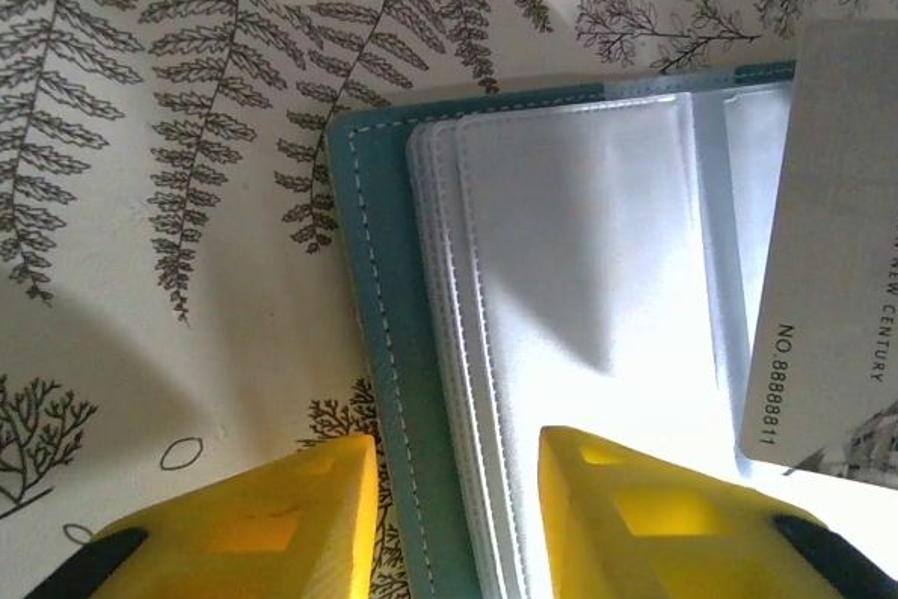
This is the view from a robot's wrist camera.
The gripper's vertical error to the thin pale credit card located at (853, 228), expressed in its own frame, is 1 inch up.
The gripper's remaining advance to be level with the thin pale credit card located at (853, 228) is 1 inch.
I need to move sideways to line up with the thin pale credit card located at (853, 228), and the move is 3 inches right.
